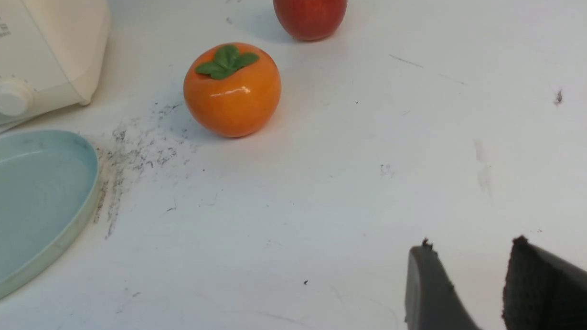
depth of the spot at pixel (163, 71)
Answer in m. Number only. 0.503
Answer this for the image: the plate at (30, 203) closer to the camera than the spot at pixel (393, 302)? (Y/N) N
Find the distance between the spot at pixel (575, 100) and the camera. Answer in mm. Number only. 338
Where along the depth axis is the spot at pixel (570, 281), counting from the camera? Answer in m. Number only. 0.088
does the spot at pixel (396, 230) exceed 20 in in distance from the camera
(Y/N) N
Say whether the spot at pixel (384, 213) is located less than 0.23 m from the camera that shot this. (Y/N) N
